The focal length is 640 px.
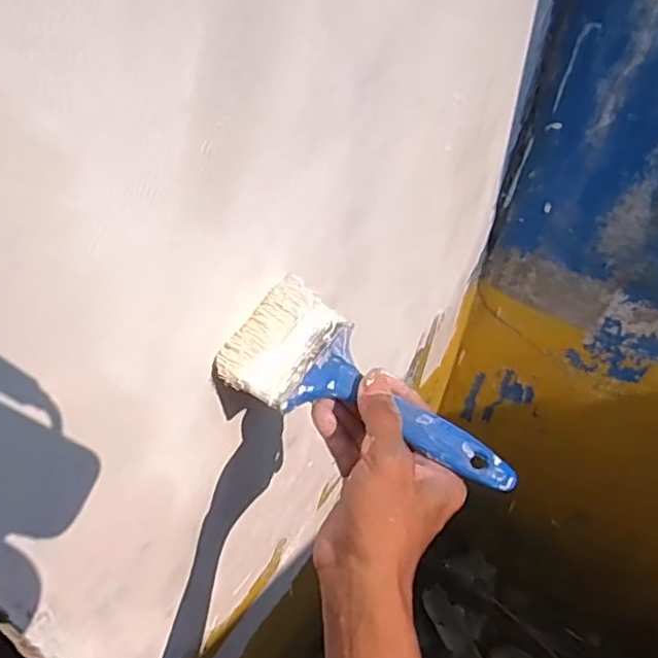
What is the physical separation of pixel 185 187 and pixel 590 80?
0.64 m

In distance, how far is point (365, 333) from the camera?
64.4cm

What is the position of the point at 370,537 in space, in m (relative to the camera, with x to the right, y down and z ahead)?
(0.021, 0.105, 0.321)

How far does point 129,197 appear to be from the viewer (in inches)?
10.77

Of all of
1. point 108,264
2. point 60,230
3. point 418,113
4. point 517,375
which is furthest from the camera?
point 517,375

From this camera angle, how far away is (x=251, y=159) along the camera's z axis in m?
0.34

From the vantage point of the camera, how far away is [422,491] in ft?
1.11

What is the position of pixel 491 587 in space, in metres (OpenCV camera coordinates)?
(0.387, 0.615, 1.500)

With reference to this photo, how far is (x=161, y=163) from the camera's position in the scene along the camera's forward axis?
283mm

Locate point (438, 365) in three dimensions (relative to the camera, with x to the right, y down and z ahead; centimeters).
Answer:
(18.5, 6.1, 107.4)

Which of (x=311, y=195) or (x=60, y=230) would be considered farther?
(x=311, y=195)

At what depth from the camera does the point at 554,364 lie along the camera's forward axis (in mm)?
1038

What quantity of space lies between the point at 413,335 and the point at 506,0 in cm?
40.9

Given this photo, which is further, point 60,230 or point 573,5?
point 573,5

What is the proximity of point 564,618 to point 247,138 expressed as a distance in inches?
54.50

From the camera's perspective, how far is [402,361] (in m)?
0.85

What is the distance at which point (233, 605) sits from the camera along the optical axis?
0.69 meters

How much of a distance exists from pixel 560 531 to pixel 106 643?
1.12 m

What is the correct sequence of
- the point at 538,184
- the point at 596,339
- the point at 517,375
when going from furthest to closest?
the point at 517,375, the point at 596,339, the point at 538,184

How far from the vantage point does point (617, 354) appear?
96.2cm

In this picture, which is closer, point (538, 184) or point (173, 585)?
point (173, 585)

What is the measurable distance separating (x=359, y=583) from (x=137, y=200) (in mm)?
214

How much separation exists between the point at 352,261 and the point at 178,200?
0.815 feet
